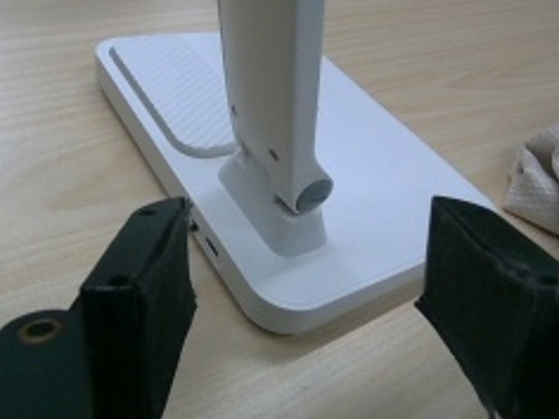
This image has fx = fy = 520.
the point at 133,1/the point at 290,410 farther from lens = point at 133,1
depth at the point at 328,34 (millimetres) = 338
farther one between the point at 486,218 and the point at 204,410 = point at 204,410
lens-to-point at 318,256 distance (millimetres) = 175
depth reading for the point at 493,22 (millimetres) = 413
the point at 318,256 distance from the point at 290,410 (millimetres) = 50
